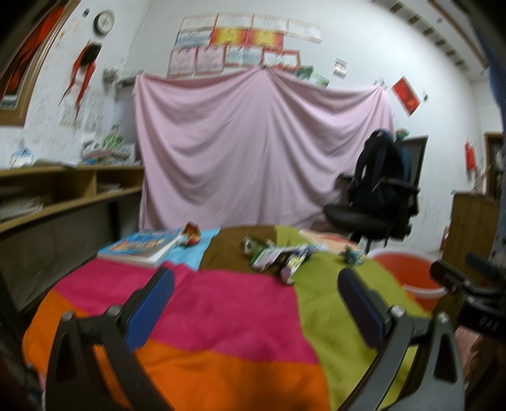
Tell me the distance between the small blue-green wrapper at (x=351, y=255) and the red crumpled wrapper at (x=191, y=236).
The straight-line distance between the small blue-green wrapper at (x=351, y=255) and the red crumpled wrapper at (x=191, y=236) is 33.2 cm.
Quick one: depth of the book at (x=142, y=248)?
The camera sees the book at (x=142, y=248) at a depth of 32.5 cm.
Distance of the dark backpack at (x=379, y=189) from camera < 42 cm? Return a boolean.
False
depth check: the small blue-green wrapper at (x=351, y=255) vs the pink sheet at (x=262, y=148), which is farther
For the small blue-green wrapper at (x=351, y=255) versus the pink sheet at (x=262, y=148), the deeper object is the pink sheet.
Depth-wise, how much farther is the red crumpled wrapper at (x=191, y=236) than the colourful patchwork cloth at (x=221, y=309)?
The depth of the red crumpled wrapper at (x=191, y=236) exceeds that of the colourful patchwork cloth at (x=221, y=309) by 22.0 cm.
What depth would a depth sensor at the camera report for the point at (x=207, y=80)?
Along the camera's viewing axis, the point at (x=207, y=80) is 103.5 cm out.
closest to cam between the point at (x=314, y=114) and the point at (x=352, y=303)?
Between the point at (x=314, y=114) and the point at (x=352, y=303), the lens is nearest to the point at (x=352, y=303).
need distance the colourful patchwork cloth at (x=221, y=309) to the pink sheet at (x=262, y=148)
From the colourful patchwork cloth at (x=221, y=309) to the pink sheet at (x=262, y=148) it is 110.7 cm.
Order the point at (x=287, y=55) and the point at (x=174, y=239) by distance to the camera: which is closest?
Measured from the camera, the closer of the point at (x=287, y=55) and the point at (x=174, y=239) is the point at (x=174, y=239).
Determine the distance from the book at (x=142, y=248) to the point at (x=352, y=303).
Between the book at (x=142, y=248) and the point at (x=352, y=303), the distance is 36.0 cm.
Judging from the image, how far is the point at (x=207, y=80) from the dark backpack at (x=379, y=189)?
The distance separating the point at (x=207, y=80) and the dark backpack at (x=379, y=189) is roughly 121.3 cm.
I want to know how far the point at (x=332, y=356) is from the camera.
The depth of the point at (x=332, y=356) is 12.7 cm.
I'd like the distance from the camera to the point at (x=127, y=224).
In this image, the depth of the point at (x=127, y=224) is roughly 120.1 cm.
